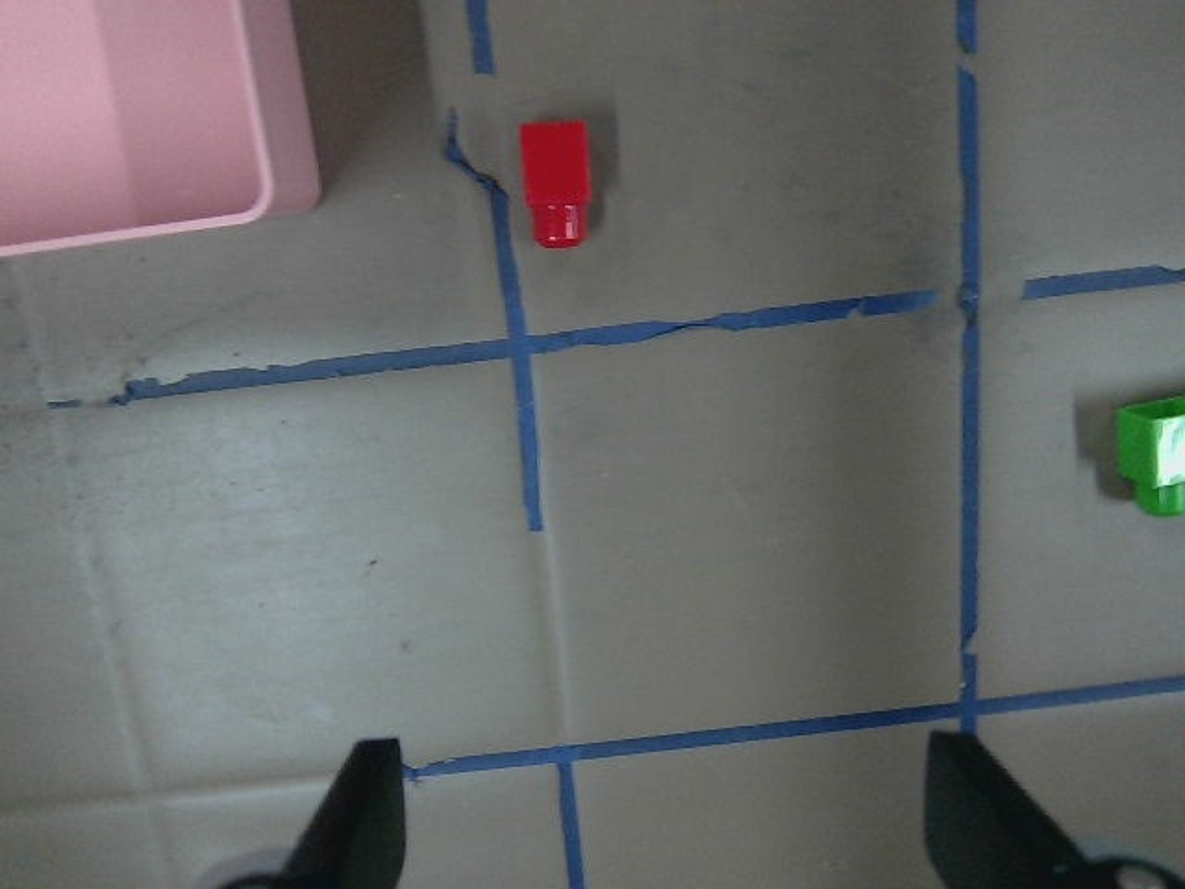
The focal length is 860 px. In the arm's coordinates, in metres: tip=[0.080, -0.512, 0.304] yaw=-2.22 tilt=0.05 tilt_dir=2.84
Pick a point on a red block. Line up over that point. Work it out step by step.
Red block: pixel (558, 171)
Going straight down, the gripper lands at: (609, 460)
Gap right in the picture: about -0.022 m
Gap up in the picture: about 0.146 m
Picture right, in the arm's axes = (cos(yaw), sin(yaw)) = (cos(-2.22), sin(-2.22)) = (-0.605, -0.797)
Picture up, in the arm's axes = (-sin(yaw), cos(yaw)) = (0.797, -0.605)
Move = gap right * picture right + gap up * picture up = -0.022 * (-0.605, -0.797) + 0.146 * (0.797, -0.605) = (0.130, -0.071) m
New position = tip + move = (0.080, -0.512) + (0.130, -0.071) = (0.210, -0.583) m
Distance to move = sqrt(0.130^2 + (-0.071)^2) = 0.148 m
Lined up before the move (within 0.02 m)? 0.148 >= 0.02, so no
